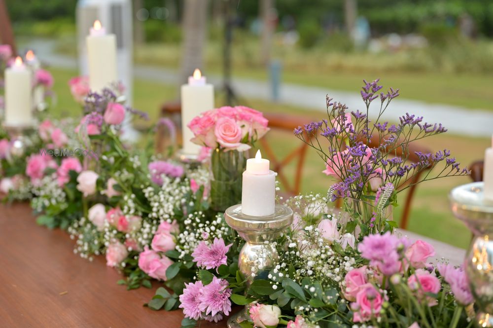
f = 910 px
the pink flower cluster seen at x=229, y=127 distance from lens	1.69 m
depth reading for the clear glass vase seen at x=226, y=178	1.75 m
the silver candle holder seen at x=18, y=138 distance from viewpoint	2.35 m
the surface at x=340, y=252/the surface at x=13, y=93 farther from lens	The surface at x=13, y=93
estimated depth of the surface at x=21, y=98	2.31 m
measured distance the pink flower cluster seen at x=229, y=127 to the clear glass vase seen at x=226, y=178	0.11 m
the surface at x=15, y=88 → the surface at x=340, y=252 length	1.15 m
